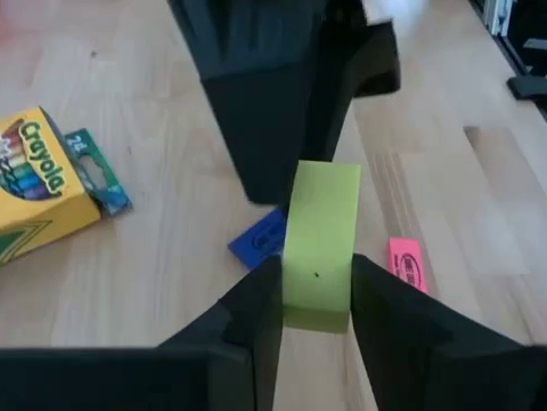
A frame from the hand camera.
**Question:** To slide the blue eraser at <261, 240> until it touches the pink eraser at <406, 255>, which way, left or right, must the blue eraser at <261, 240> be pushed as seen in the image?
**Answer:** right

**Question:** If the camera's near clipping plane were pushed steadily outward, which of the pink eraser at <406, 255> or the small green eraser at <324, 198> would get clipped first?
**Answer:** the small green eraser

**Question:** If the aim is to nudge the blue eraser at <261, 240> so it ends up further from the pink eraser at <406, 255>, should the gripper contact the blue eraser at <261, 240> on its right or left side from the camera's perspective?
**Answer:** right

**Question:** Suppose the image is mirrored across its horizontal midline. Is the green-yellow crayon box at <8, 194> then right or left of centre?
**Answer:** left

